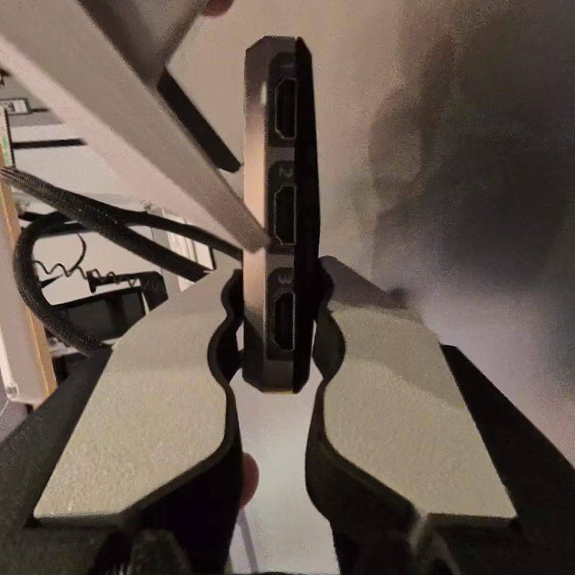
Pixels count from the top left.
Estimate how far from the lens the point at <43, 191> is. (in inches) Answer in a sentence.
The camera sees the point at <43, 191> at a depth of 5.3 inches.
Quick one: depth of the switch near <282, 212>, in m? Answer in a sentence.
Measured from the camera, the switch near <282, 212> is 0.112 metres away.
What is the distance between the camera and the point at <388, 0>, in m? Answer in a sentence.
The point at <388, 0> lies at roughly 0.143 metres from the camera.
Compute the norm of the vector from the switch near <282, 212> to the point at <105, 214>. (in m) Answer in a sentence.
In the real scene, the switch near <282, 212> and the point at <105, 214> are separated by 0.061 metres, point to point.
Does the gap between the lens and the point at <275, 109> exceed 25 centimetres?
No
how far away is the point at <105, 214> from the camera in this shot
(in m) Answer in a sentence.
The point at <105, 214> lies at roughly 0.137 metres from the camera.
